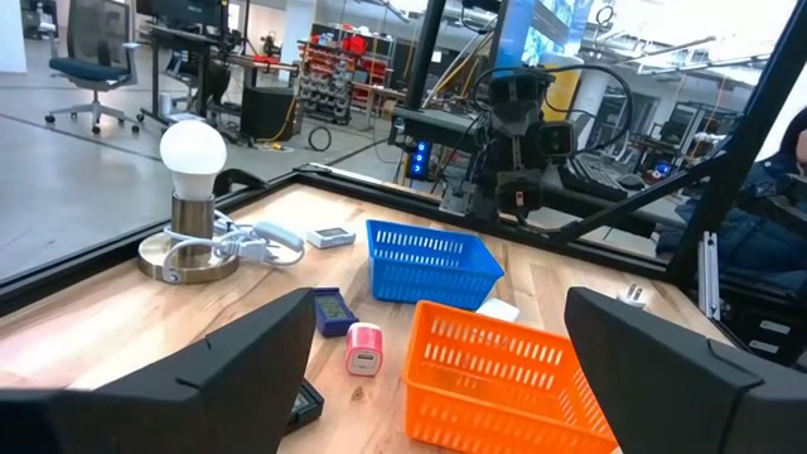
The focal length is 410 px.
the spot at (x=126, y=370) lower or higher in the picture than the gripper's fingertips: lower
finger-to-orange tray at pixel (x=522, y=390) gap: 11.3 inches
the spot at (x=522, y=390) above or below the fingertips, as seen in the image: below
